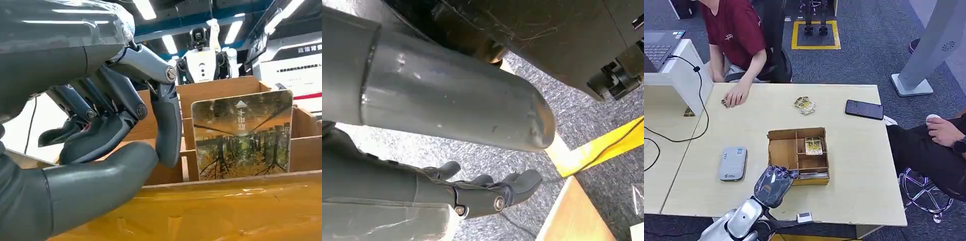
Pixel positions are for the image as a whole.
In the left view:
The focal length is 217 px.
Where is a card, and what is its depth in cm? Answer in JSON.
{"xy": [241, 136], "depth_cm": 9.8}
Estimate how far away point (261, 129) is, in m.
0.095
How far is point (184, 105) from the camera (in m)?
0.235
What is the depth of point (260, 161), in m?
0.101
